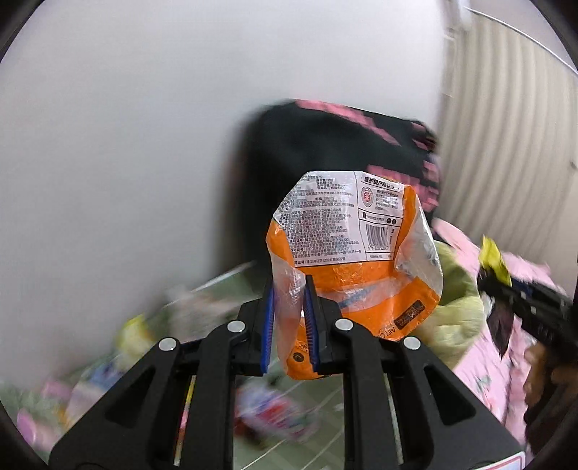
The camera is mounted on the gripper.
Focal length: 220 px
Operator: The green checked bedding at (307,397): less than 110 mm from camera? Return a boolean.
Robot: false
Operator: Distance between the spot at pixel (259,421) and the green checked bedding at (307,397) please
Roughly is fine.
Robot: about 8 cm
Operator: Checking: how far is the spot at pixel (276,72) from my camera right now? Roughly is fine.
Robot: about 22 cm
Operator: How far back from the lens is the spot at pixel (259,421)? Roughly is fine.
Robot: about 18 cm
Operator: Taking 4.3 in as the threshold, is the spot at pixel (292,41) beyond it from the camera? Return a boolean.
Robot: true
